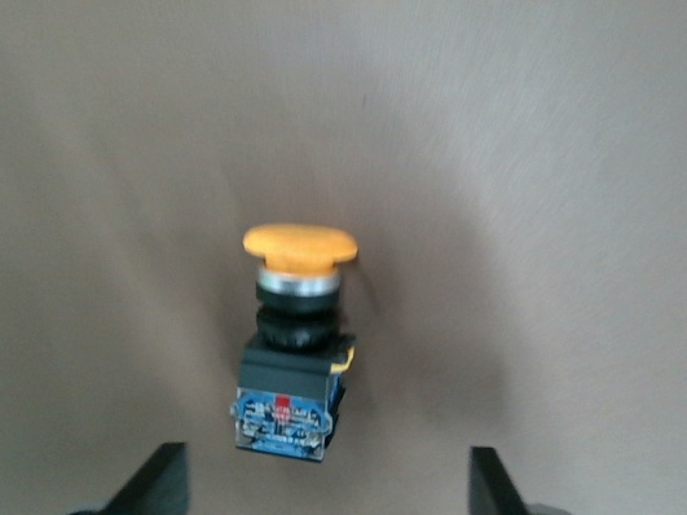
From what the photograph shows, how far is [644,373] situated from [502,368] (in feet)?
0.170

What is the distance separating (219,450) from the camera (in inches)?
8.32

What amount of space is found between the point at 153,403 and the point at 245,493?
0.055m

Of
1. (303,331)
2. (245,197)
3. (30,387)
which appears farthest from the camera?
(30,387)

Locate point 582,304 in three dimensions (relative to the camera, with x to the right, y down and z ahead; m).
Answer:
(0.088, 0.017, 0.178)

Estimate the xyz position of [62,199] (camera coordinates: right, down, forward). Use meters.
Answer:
(-0.113, -0.023, 0.208)

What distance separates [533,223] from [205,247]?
12.5 centimetres

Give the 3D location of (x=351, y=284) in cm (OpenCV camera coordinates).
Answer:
(0.3, 1.0, 19.2)

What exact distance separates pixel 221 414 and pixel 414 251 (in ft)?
0.346

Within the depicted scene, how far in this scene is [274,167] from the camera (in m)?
0.192

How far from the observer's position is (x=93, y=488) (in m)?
0.224

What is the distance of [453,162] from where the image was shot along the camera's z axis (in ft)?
0.590

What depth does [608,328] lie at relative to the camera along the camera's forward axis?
178 millimetres

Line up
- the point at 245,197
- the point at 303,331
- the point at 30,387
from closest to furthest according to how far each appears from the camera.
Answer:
the point at 303,331, the point at 245,197, the point at 30,387

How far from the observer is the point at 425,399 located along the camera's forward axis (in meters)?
0.193

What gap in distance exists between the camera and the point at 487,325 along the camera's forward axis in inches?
7.29

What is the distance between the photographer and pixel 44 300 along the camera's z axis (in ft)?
0.707

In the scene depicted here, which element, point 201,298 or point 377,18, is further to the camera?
point 201,298

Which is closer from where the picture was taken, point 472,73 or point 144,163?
point 472,73

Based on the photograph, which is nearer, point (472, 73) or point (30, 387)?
point (472, 73)

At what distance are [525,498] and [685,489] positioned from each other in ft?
0.195

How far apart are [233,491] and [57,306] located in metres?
0.108

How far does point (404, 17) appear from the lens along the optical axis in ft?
0.578
